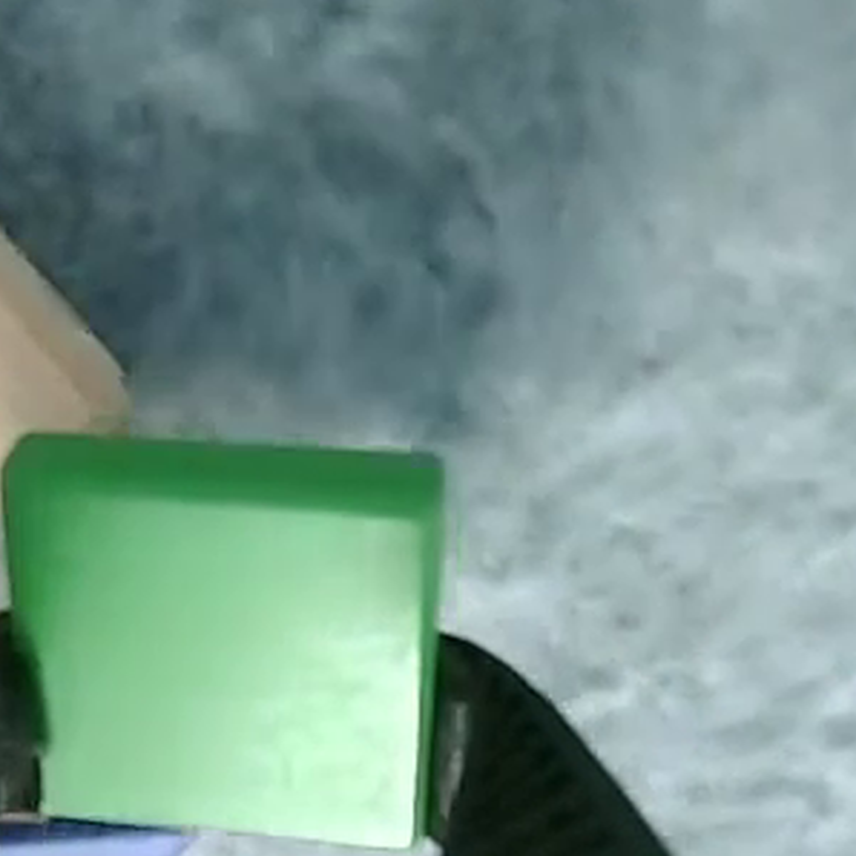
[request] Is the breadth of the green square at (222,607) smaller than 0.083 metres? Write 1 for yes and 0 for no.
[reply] 1
